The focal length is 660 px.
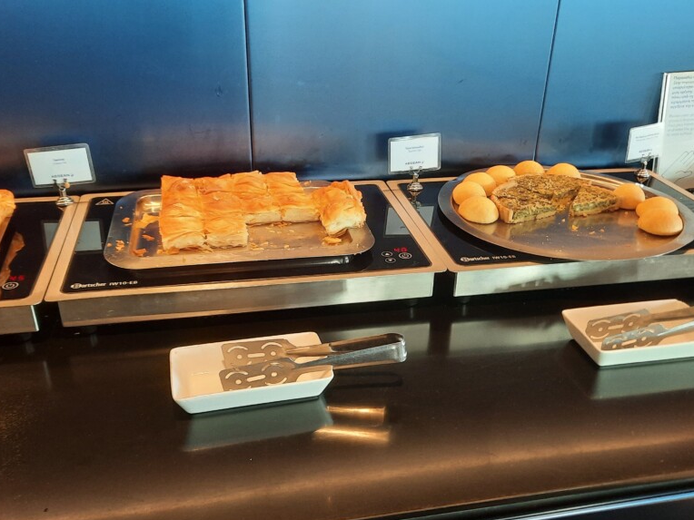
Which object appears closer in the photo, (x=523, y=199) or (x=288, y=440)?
(x=288, y=440)

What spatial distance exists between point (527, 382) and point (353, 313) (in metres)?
0.28

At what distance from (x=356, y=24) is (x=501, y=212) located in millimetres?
435

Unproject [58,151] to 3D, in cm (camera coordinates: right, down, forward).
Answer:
(-51, -19, 115)

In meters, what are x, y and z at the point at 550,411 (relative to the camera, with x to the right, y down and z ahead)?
(0.26, 0.19, 0.83)

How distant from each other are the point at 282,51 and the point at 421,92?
0.28m

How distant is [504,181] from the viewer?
49.2 inches

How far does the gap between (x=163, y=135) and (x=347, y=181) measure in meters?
0.36

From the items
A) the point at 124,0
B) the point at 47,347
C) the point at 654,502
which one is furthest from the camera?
the point at 124,0

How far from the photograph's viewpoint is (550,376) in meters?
0.89

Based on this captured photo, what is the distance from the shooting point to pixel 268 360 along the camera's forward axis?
2.74 feet

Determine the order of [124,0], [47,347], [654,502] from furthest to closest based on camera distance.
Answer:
[124,0] → [47,347] → [654,502]

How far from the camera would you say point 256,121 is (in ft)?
4.10

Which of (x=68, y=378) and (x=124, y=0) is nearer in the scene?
(x=68, y=378)

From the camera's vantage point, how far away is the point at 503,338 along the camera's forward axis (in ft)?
3.17

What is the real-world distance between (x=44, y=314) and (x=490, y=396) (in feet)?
2.06

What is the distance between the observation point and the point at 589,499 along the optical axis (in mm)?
755

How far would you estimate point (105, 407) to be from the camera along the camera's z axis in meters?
0.82

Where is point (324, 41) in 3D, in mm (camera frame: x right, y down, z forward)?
(-41, -400, 1208)

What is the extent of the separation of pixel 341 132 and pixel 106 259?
1.77 ft

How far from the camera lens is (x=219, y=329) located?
96 cm

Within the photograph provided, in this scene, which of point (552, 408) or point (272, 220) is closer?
point (552, 408)

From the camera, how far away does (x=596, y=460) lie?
2.51 ft
